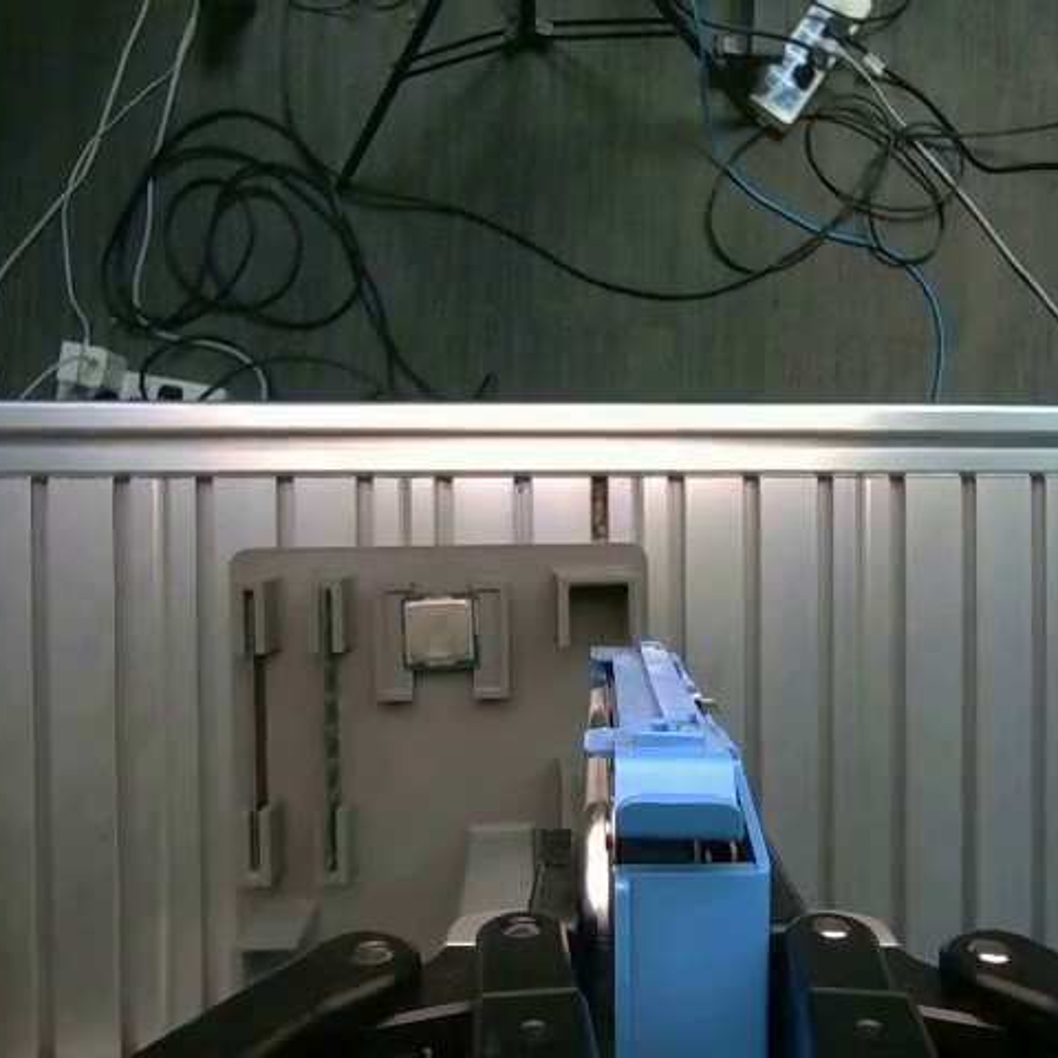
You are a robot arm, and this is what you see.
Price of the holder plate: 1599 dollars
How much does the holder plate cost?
The holder plate costs 1599 dollars.
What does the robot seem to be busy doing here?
Handling computer parts at a holder
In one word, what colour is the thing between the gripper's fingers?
Blue
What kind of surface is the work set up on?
A grooved metal table
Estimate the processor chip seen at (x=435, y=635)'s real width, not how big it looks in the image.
3.4 centimeters
